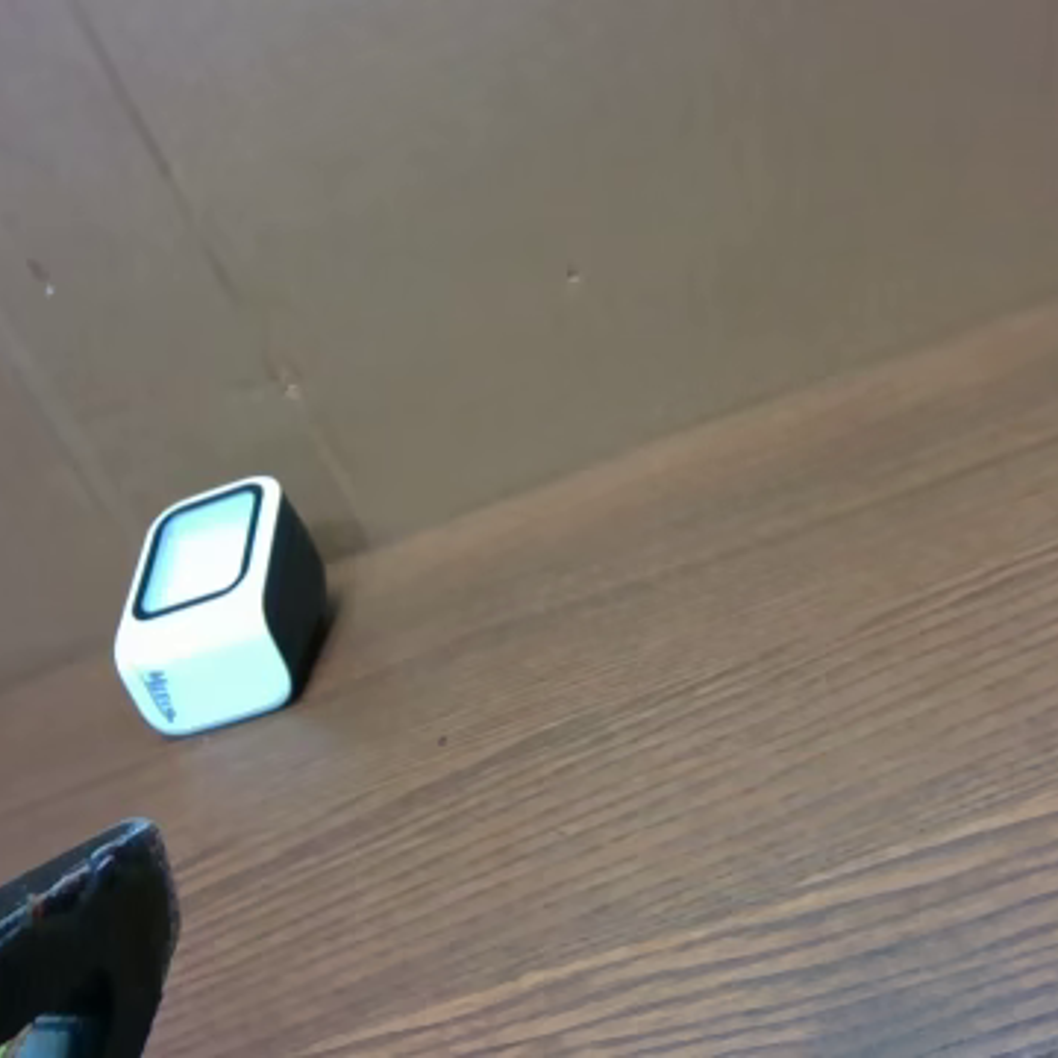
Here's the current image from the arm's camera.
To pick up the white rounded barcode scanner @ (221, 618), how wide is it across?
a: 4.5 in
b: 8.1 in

a: 4.5 in

